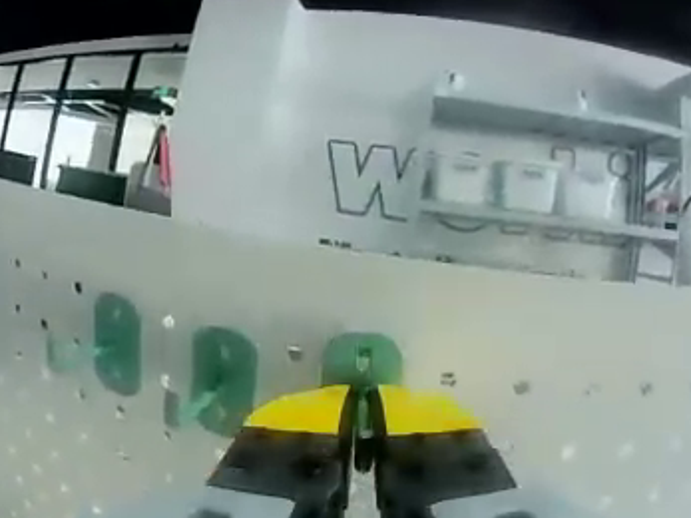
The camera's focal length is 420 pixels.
Q1. How much farther off is the spot at (4, 160) than the spot at (267, 339)?
Options: 6.1 feet | 10.0 feet
A1. 6.1 feet

Q2. Which one's further back, the spot at (172, 337) or the spot at (146, 178)?
Options: the spot at (146, 178) | the spot at (172, 337)
A2. the spot at (146, 178)

Q3. Estimate the distance from the camera to the spot at (84, 106).
Options: 36.5 feet | 20.7 feet | 11.8 feet
A3. 11.8 feet

Q4. Tell me the distance between the camera and the spot at (664, 78).
Options: 6.8 feet | 4.1 feet
A4. 6.8 feet

Q5. depth from camera for the spot at (518, 18)
Options: 3.8 feet | 7.4 feet | 2.7 feet | 5.3 feet
A5. 7.4 feet

Q6. What distance is there between the spot at (146, 178) and the spot at (84, 106)?
Options: 3.1 feet | 1.4 feet | 6.8 feet
A6. 6.8 feet

Q7. Using depth, how far is the spot at (664, 78) from the spot at (267, 339)?
Options: 3.5 feet | 10.4 feet | 6.0 feet
A7. 10.4 feet

